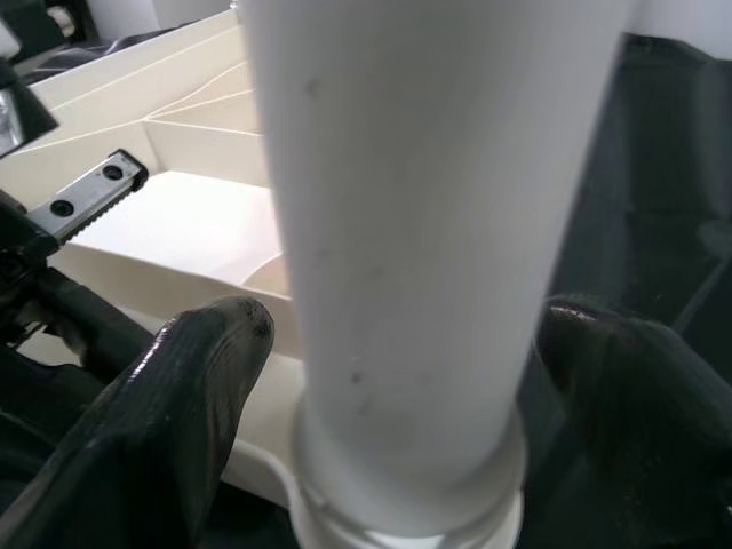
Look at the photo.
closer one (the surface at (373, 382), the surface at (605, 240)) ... the surface at (373, 382)
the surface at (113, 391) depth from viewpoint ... 62 millimetres
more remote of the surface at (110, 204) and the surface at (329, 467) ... the surface at (110, 204)
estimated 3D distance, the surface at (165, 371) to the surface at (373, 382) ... 30 millimetres
